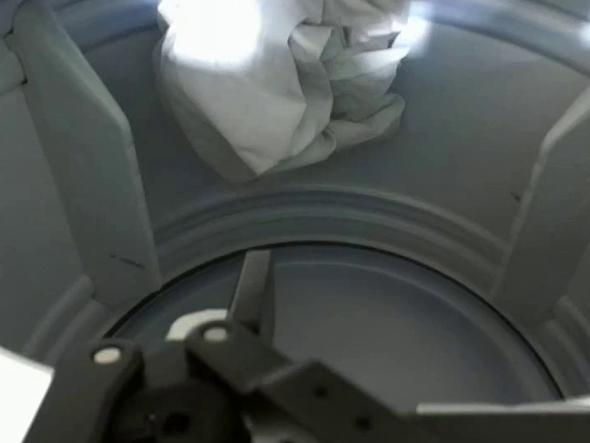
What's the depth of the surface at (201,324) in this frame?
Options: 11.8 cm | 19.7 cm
11.8 cm

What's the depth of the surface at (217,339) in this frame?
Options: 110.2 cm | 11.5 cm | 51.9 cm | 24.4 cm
11.5 cm

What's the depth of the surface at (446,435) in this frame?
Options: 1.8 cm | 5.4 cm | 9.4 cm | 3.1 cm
9.4 cm

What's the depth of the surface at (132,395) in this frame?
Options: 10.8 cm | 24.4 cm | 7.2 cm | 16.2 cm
10.8 cm

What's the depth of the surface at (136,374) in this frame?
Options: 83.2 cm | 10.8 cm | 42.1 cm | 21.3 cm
10.8 cm

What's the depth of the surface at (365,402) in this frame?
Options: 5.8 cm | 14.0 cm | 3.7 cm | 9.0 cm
9.0 cm

